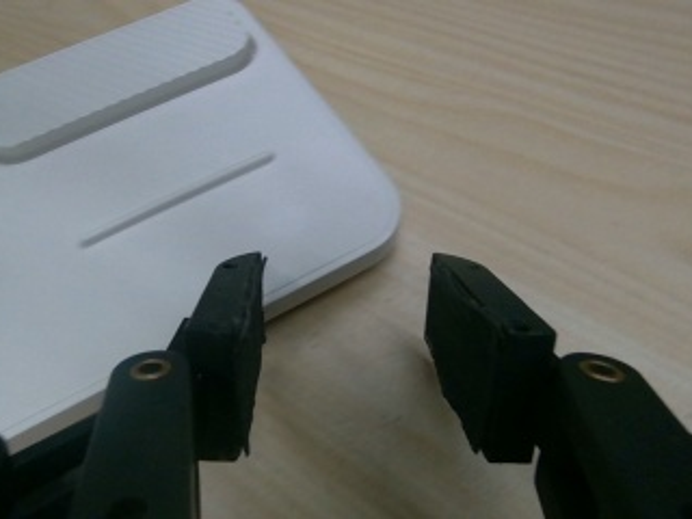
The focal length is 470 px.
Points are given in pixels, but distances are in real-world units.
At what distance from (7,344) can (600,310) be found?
0.139m

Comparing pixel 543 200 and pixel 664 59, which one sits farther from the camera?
pixel 664 59

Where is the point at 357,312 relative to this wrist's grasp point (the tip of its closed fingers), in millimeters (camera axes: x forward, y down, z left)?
(8, 7, -4)

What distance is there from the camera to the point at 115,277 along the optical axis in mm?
108

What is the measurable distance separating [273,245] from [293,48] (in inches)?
3.99

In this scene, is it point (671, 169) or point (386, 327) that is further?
point (671, 169)

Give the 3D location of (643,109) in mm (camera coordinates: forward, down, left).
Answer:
(158, -48, -94)

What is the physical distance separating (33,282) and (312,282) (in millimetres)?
69

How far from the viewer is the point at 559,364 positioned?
69mm

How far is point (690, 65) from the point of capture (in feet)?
0.552

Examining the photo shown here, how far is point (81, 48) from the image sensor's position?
16.6 cm

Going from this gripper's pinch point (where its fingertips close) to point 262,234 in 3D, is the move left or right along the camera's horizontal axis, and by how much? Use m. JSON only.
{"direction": "left", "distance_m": 0.019}

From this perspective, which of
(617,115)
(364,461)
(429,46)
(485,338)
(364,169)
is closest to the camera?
(485,338)

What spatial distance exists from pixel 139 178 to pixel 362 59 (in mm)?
93

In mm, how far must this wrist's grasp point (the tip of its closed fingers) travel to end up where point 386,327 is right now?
16

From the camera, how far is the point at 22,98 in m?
0.153

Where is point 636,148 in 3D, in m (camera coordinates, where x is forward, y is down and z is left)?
(0.149, -0.034, -0.087)

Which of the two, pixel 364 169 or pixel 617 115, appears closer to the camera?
pixel 364 169

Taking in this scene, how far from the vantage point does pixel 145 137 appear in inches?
5.69

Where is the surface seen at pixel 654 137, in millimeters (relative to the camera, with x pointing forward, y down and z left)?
(151, -37, -93)

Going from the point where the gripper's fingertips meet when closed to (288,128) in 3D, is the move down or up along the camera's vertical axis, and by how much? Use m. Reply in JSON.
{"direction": "up", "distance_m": 0.047}

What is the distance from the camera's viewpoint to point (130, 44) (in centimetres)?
16.6

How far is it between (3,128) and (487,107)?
0.523 feet

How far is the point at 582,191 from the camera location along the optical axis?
0.141 metres

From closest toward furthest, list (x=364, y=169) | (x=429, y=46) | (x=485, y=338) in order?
(x=485, y=338)
(x=364, y=169)
(x=429, y=46)

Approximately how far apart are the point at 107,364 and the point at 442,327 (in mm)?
69

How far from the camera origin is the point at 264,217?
119mm
